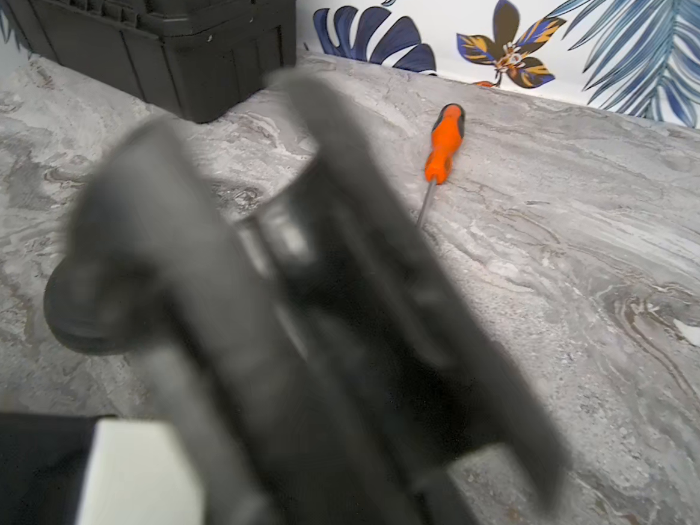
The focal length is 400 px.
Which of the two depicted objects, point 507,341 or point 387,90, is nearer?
point 507,341

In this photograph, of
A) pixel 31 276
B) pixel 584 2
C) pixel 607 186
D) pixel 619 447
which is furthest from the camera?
pixel 584 2

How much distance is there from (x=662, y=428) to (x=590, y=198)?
212 millimetres

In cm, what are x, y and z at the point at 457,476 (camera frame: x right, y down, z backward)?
(5.9, 10.9, -23.3)

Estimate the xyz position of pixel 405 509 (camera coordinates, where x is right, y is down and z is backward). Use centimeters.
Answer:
(1.0, 4.0, -7.5)

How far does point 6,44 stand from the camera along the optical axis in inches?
23.47

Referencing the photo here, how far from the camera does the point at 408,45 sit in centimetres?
58.2

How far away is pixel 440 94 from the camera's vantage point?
1.746 ft

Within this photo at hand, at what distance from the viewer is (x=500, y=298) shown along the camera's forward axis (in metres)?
0.313

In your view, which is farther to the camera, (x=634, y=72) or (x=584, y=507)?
(x=634, y=72)

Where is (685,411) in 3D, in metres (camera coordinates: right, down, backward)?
(0.209, 0.085, -0.260)

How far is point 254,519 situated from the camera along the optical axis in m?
0.072

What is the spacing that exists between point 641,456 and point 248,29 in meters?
0.494

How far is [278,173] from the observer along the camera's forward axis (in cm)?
40.9

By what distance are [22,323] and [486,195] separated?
39.5 centimetres

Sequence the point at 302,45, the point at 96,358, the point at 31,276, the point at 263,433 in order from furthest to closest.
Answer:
1. the point at 302,45
2. the point at 31,276
3. the point at 96,358
4. the point at 263,433

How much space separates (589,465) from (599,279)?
144 mm

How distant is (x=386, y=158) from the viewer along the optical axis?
1.412 ft

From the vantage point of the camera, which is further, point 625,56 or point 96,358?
point 625,56

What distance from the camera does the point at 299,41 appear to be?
25.65 inches

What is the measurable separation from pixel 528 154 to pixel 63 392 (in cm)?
45.9

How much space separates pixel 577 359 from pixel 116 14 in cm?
51.8

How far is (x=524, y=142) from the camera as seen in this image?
457 millimetres
